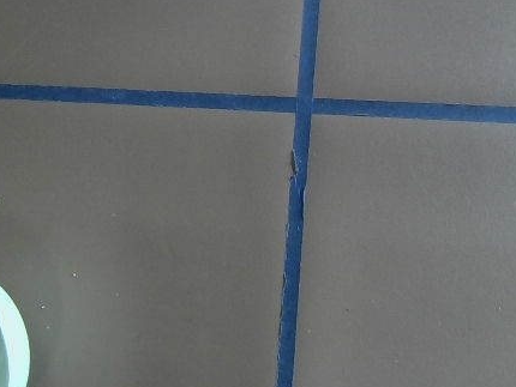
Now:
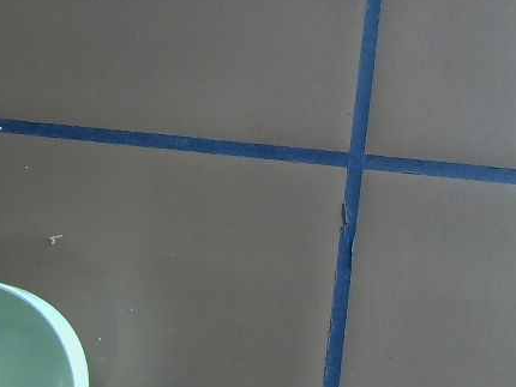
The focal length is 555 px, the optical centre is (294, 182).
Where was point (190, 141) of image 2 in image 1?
[127, 94]
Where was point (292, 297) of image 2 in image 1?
[242, 253]
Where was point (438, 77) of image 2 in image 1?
[388, 11]
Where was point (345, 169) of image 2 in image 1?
[292, 115]
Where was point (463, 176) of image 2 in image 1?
[418, 116]
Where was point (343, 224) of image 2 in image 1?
[293, 173]
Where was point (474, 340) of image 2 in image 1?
[435, 288]
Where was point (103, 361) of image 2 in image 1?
[49, 329]
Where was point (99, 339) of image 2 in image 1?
[42, 307]
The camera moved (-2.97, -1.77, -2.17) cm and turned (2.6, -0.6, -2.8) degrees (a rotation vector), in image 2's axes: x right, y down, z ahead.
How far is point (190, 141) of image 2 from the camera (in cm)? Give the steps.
Match in image 1: (127, 94)
Lens distortion: small
Without the rotation = (127, 94) rotated by (-2.6, 0.6, 2.8) degrees = (138, 112)
Parallax in x = 138 - 190 = -52 px
Pixels from centre = 138 - 294 = -156 px
Depth = (focal length * move right - pixels from centre * move ahead) / parallax = (555 * (-2.97) - (-156) * (-2.17)) / (-52) = (-1648.35 - 338.52) / (-52) = -1986.87 / (-52) = 38.2 cm
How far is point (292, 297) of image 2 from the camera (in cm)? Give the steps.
Match in image 1: (242, 253)
Lens distortion: small
Without the rotation = (242, 253) rotated by (-2.6, 0.6, 2.8) degrees = (243, 276)
Parallax in x = 243 - 292 = -49 px
Pixels from centre = 243 - 294 = -51 px
Depth = (focal length * move right - pixels from centre * move ahead) / parallax = (555 * (-2.97) - (-51) * (-2.17)) / (-49) = (-1648.35 - 110.67) / (-49) = -1759.02 / (-49) = 35.9 cm
